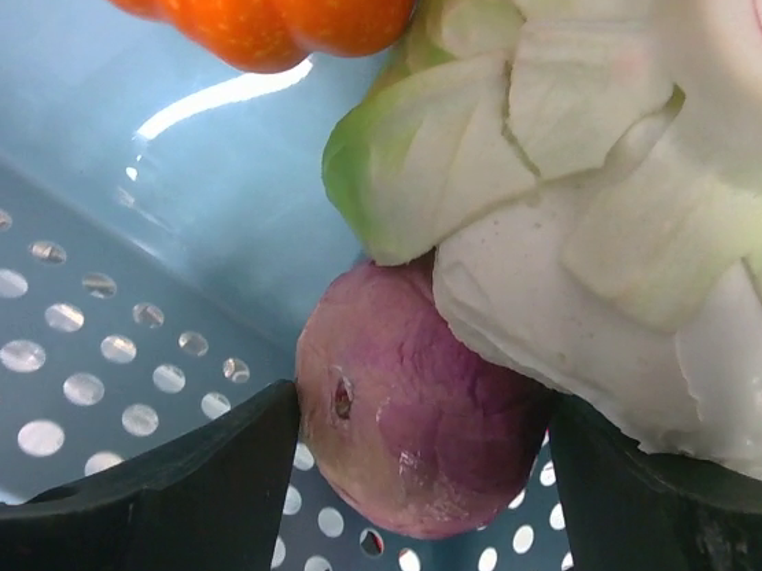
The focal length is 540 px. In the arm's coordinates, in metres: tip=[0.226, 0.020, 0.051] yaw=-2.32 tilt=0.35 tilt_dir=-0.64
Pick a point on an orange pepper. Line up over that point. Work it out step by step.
Orange pepper: pixel (276, 15)
Where the gripper would land: (421, 391)
Offset right in the picture ≈ -0.021 m
Offset up in the picture ≈ 0.091 m
Picture right, in the arm's axes = (cos(yaw), sin(yaw)) = (cos(-2.32), sin(-2.32)) = (-0.681, -0.732)
Picture up, in the arm's axes = (-sin(yaw), cos(yaw)) = (0.732, -0.681)
Move = offset right · picture right + offset up · picture up = -0.021 · (-0.681, -0.732) + 0.091 · (0.732, -0.681) = (0.081, -0.047) m
Target = tip + move = (0.226, 0.020) + (0.081, -0.047) = (0.307, -0.027) m
Length of the move = √(0.081² + (-0.047)²) = 0.094 m
Lined up already (within 0.02 m)? 0.094 ≥ 0.02, so no
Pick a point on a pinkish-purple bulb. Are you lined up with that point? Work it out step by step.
Pinkish-purple bulb: pixel (413, 427)
Where the gripper would land: (421, 391)
Offset right in the picture ≈ 0.000 m
Offset up in the picture ≈ 0.010 m, after correcting for the viewing angle (in raw pixels, the point is below the landing spot)
Picture right, in the arm's axes = (cos(yaw), sin(yaw)) = (cos(-2.32), sin(-2.32)) = (-0.681, -0.732)
Picture up, in the arm's axes = (-sin(yaw), cos(yaw)) = (0.732, -0.681)
Move = offset right · picture right + offset up · picture up = 0.000 · (-0.681, -0.732) + 0.010 · (0.732, -0.681) = (0.007, -0.007) m
Target = tip + move = (0.226, 0.020) + (0.007, -0.007) = (0.233, 0.013) m
Length of the move = √(0.007² + (-0.007)²) = 0.010 m
Lined up (within 0.02 m)? 0.010 < 0.02, so yes
